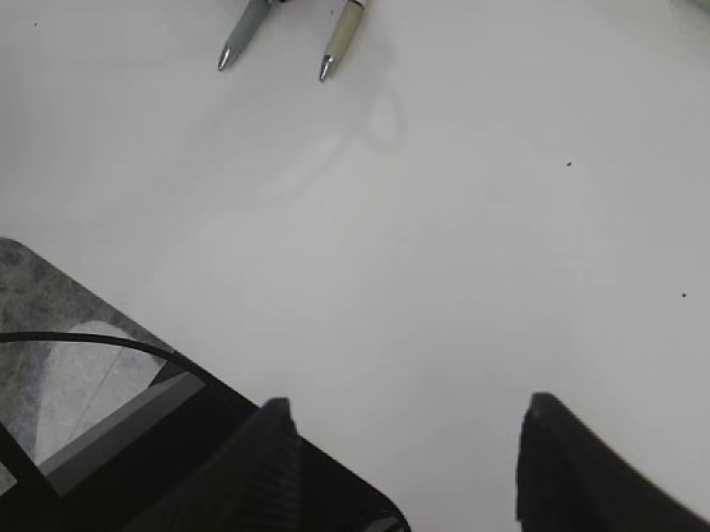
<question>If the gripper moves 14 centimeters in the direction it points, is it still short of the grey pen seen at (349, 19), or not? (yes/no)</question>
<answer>yes</answer>
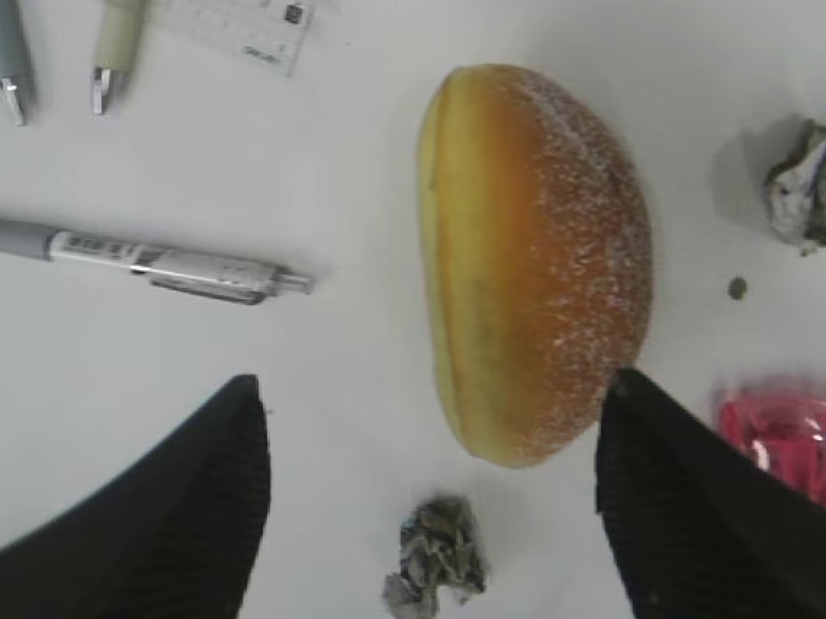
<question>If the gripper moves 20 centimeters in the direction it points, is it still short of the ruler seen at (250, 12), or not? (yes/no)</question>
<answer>no</answer>
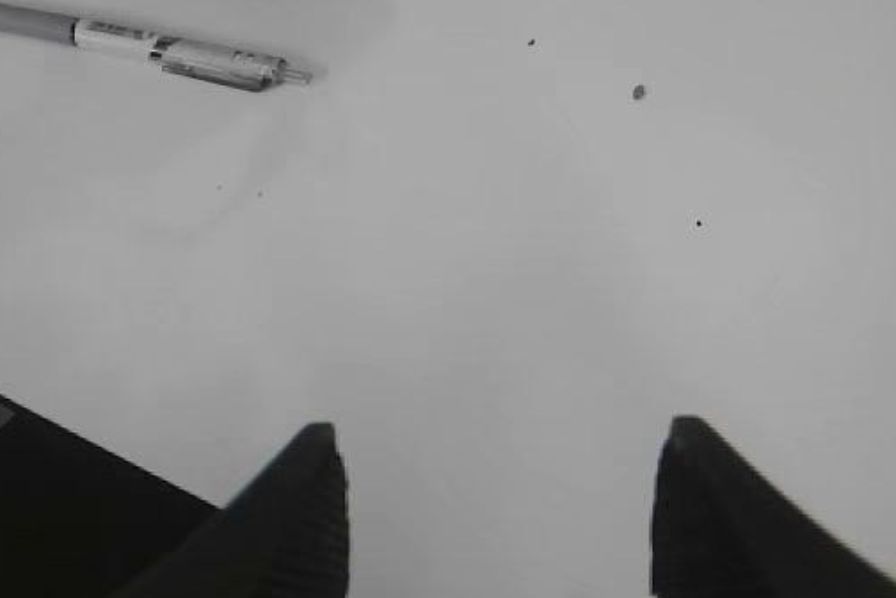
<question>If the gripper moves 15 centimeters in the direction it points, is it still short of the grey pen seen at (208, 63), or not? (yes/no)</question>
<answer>yes</answer>
